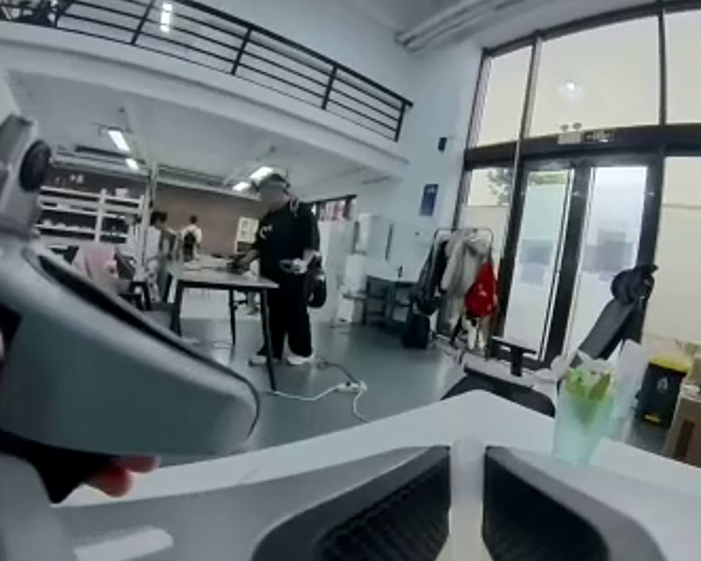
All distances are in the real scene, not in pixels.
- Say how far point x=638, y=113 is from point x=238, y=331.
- About 4.73 m.
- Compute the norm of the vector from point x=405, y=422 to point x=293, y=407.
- About 1.74 m.
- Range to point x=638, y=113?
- About 2.06 m.
